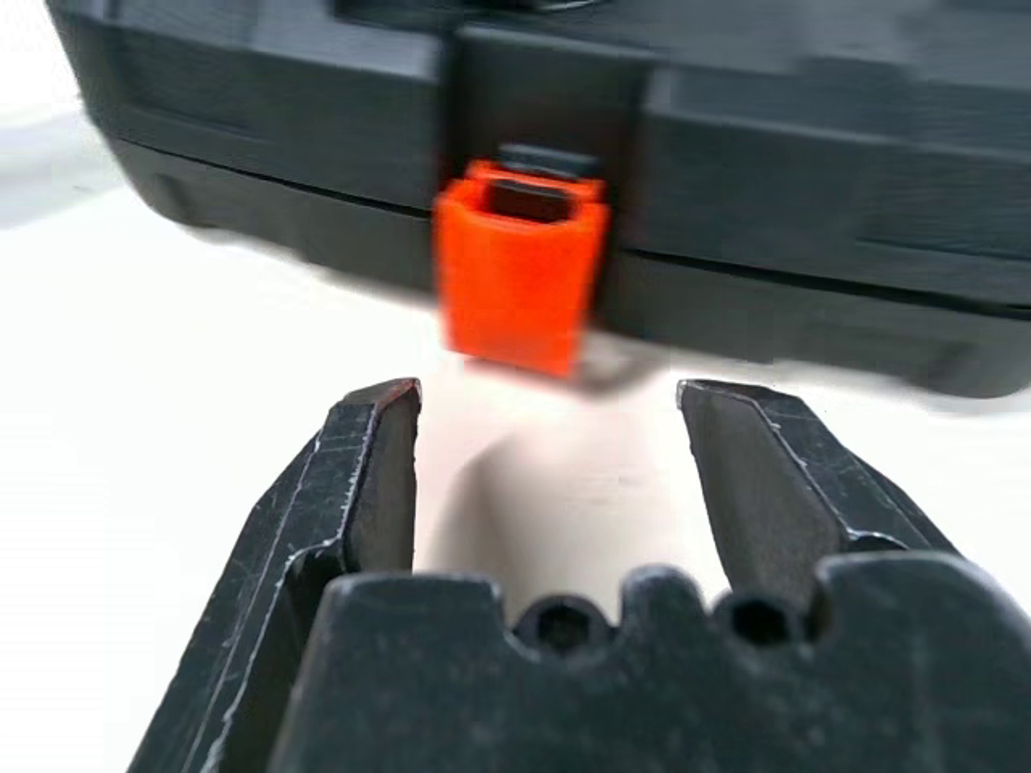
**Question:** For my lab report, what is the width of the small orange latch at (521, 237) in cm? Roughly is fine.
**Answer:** 3 centimetres.

